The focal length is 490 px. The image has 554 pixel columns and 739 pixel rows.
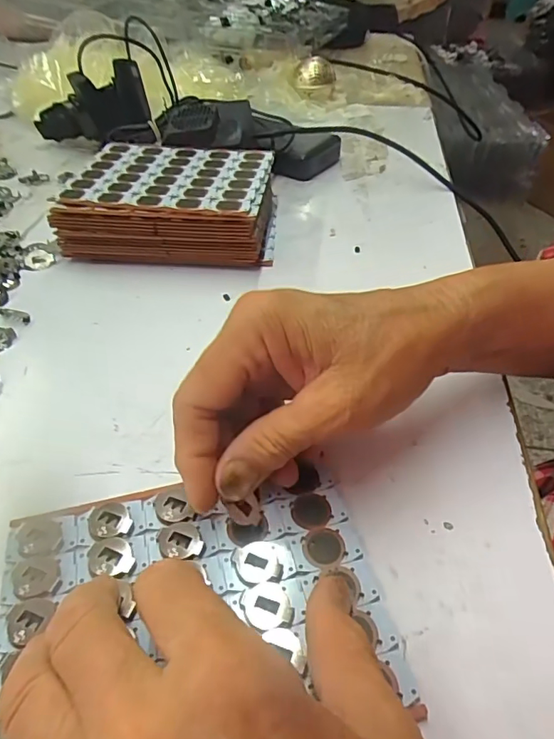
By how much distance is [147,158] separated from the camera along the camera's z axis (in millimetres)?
419

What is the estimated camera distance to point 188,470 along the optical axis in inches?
8.10

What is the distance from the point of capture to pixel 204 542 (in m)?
0.218

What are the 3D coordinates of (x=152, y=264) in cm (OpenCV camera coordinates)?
(-9.7, -8.1, 38.2)

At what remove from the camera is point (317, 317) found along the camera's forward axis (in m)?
0.196

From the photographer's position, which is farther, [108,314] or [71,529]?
[108,314]

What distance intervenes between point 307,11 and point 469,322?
789 millimetres

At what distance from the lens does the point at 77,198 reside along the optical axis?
363 millimetres

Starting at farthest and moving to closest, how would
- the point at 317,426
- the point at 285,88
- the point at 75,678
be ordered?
the point at 285,88 → the point at 317,426 → the point at 75,678

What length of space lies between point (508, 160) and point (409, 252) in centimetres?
80.0

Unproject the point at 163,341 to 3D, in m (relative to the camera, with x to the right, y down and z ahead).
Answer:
(-0.074, -0.018, 0.321)

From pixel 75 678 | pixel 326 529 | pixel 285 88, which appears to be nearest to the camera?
pixel 75 678

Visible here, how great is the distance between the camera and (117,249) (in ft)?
1.216

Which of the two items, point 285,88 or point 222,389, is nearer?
point 222,389

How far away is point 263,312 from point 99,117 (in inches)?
17.27

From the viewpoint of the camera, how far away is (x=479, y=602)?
0.664ft

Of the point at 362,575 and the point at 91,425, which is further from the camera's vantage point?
the point at 91,425

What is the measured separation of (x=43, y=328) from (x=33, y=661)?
0.762 ft

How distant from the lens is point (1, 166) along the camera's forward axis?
0.506 metres

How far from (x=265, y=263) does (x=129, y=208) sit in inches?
4.20

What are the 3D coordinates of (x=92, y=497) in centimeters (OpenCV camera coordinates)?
(-8.8, 6.1, 23.6)

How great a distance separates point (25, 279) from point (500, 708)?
1.250 feet

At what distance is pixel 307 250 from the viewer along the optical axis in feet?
1.320
